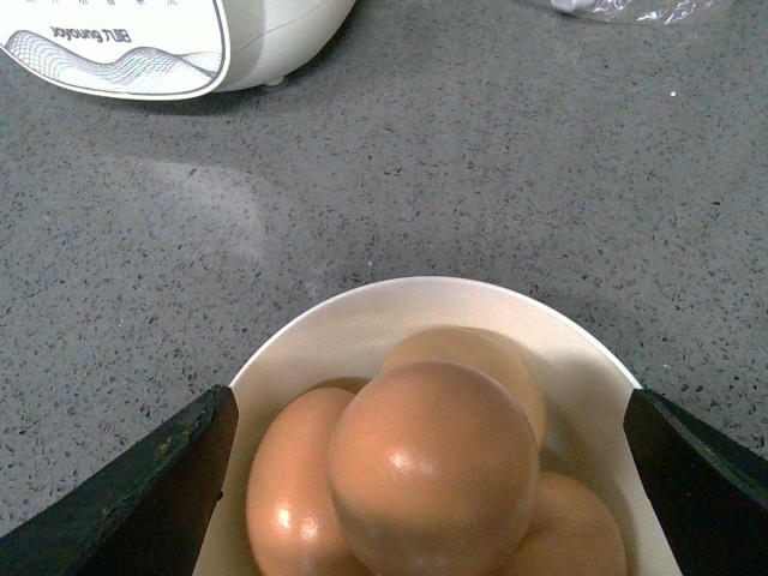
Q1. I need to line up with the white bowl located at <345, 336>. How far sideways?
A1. Left by 2.0 centimetres

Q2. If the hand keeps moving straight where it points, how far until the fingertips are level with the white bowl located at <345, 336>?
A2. ~4.4 centimetres

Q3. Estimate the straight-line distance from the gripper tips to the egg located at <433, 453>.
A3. ~1.7 centimetres

